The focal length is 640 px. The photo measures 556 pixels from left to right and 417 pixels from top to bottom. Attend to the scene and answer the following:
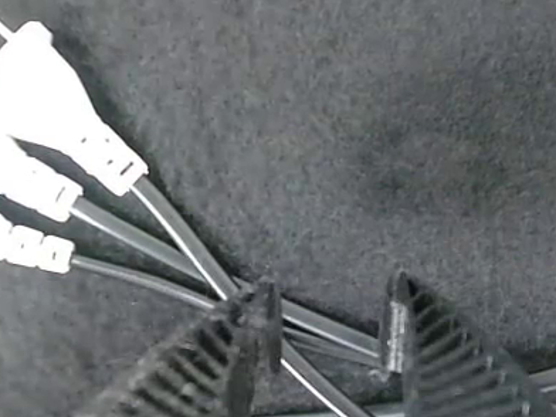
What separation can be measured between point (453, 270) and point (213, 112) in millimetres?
65

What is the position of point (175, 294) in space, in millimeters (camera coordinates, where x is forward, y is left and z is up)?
(155, 24, -20)

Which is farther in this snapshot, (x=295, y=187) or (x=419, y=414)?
(x=295, y=187)

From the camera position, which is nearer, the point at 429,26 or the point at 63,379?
the point at 429,26

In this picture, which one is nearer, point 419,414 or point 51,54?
point 419,414

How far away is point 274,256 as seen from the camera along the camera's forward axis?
151mm

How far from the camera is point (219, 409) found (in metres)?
0.09

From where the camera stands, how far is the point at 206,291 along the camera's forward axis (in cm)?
15.6

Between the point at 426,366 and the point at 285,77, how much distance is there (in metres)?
0.07

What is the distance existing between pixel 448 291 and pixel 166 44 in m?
0.08

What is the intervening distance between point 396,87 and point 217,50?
1.56 inches

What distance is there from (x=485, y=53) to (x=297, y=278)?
6.6 cm

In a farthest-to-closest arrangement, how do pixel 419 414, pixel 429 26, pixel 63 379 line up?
pixel 63 379 → pixel 429 26 → pixel 419 414

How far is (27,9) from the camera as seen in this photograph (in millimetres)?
146

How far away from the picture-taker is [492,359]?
0.10 meters

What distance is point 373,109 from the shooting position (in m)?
0.14

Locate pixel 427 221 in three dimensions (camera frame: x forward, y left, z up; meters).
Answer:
(0.143, -0.034, -0.003)

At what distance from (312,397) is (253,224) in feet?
0.15

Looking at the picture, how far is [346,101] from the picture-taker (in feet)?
0.46

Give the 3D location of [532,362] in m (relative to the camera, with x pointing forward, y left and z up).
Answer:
(0.148, -0.061, -0.037)

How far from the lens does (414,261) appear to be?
0.479 ft

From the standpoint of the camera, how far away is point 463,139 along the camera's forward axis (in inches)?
5.44

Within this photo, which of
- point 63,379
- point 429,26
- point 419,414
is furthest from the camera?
point 63,379
